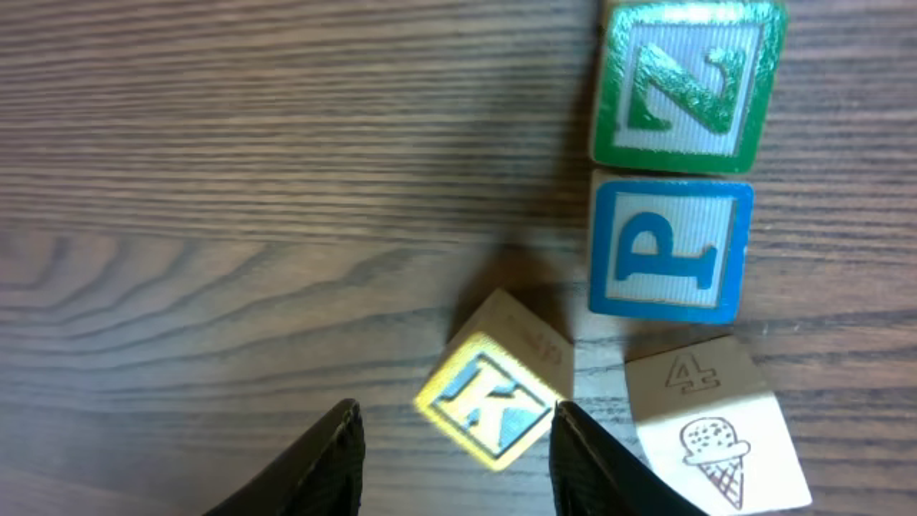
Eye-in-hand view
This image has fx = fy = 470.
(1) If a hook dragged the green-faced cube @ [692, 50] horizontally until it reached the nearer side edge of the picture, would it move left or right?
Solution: Right.
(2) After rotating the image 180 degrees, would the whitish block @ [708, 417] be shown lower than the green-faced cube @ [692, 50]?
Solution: No.
